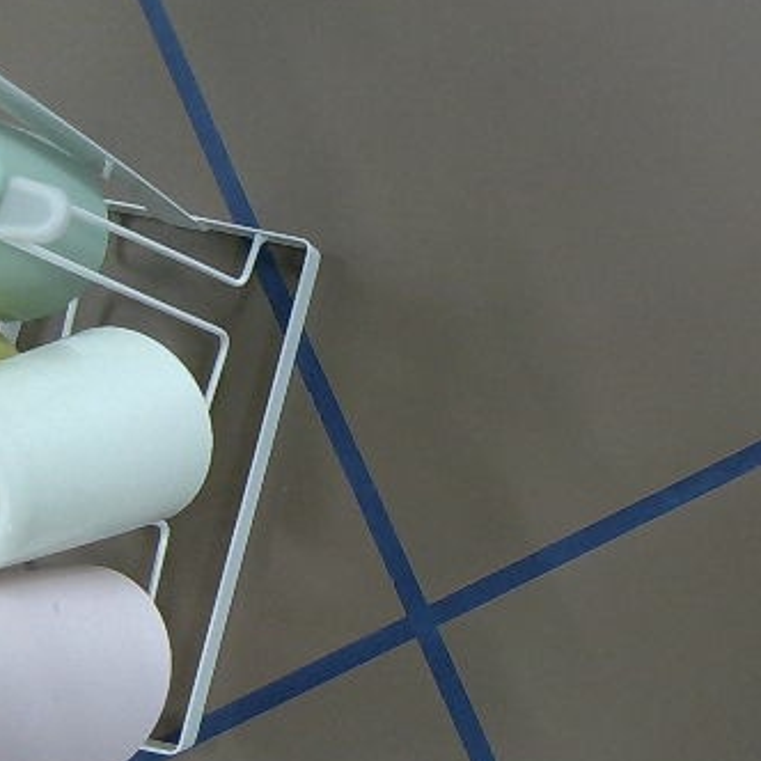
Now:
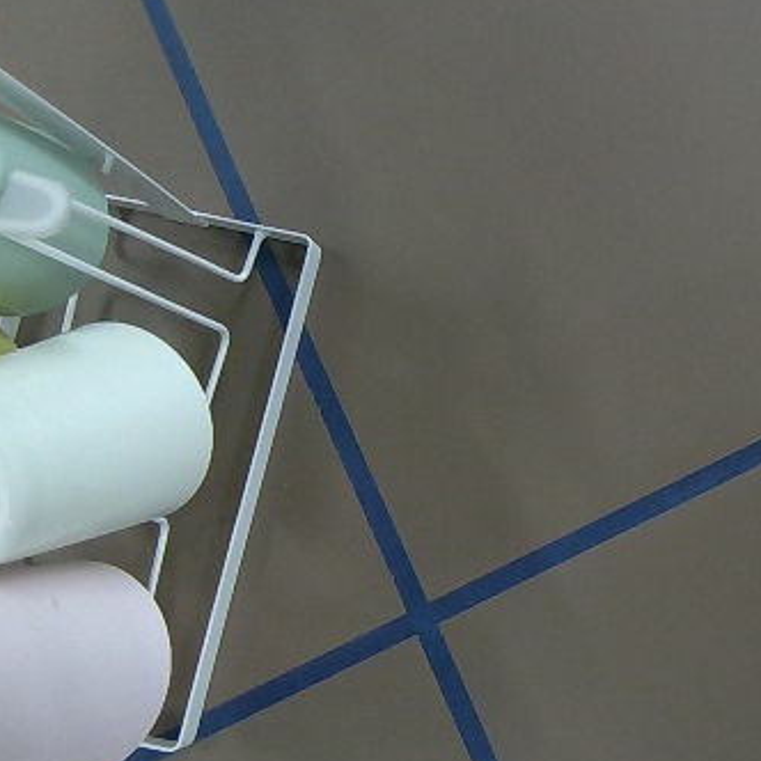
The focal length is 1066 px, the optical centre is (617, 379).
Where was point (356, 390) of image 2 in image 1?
[355, 394]
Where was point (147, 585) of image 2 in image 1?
[148, 589]
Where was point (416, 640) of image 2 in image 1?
[415, 643]
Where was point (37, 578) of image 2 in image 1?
[38, 582]
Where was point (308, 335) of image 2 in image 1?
[307, 339]
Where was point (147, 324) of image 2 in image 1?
[147, 328]
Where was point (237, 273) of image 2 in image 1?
[236, 278]
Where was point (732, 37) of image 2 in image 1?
[729, 41]
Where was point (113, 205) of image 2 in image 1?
[112, 209]
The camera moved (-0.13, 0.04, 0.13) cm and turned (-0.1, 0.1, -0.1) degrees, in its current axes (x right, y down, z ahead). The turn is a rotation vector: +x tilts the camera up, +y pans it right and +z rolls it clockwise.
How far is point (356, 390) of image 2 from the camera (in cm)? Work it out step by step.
Same point in image 1: (355, 394)
Lens distortion: small
Corrected for the turn = (355, 394) rotated by (0.1, -0.1, 0.1) degrees = (353, 392)
Disparity in x = 353 - 356 = -3 px, too small to triangulate
Estimated depth ~ 47.8 cm
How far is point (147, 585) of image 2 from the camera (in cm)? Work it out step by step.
Same point in image 1: (148, 589)
Lens distortion: small
Corrected for the turn = (148, 589) rotated by (0.1, -0.1, 0.1) degrees = (146, 586)
Disparity in x = 146 - 147 = -1 px, too small to triangulate
Estimated depth ~ 46.4 cm
